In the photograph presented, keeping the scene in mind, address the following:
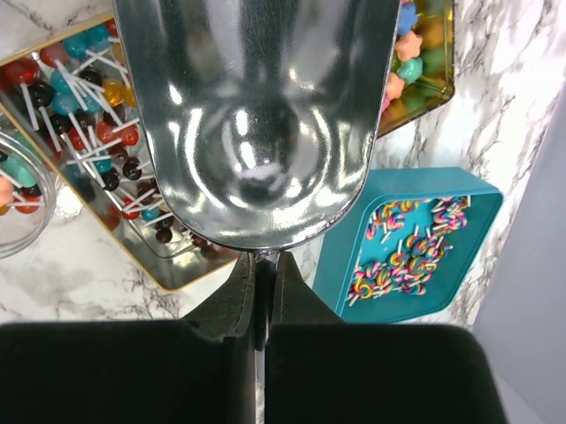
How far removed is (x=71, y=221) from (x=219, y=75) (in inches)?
9.92

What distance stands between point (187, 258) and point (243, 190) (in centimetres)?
23.1

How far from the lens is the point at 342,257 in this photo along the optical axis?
357mm

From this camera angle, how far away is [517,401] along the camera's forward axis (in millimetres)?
612

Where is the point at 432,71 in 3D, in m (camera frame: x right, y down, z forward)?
(0.127, -0.123, 0.297)

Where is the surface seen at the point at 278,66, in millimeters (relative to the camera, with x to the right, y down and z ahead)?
(-2, -35, 81)

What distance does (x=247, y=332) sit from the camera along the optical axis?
7.0 centimetres

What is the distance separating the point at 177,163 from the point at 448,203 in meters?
0.390

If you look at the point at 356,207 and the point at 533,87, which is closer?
the point at 356,207

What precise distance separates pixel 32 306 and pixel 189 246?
0.144m

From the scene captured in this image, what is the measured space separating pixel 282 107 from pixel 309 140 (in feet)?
0.037

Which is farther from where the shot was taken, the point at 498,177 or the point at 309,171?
the point at 498,177

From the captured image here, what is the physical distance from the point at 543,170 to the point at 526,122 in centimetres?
9.4

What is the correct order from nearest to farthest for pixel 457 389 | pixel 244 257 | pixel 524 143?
pixel 457 389 < pixel 244 257 < pixel 524 143

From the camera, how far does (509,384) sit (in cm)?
63.0

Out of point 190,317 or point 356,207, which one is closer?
point 190,317

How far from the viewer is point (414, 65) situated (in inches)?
11.73

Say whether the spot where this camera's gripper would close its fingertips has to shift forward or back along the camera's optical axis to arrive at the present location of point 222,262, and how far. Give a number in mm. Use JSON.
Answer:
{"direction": "forward", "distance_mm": 145}

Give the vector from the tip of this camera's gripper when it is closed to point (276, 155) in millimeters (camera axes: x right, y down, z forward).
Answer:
(4, -35, -57)

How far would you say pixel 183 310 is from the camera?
0.367 metres

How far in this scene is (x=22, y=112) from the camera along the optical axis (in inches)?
8.19

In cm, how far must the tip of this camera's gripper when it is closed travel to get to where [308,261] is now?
25.4

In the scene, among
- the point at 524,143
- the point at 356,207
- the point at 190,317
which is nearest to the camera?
the point at 190,317

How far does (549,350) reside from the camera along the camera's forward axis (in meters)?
0.534

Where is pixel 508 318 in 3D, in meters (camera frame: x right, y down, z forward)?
(0.385, 0.181, 0.593)

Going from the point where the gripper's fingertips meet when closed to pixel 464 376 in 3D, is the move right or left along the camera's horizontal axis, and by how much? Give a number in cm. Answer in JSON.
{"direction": "right", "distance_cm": 2.2}

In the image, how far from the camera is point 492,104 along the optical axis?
1.251ft
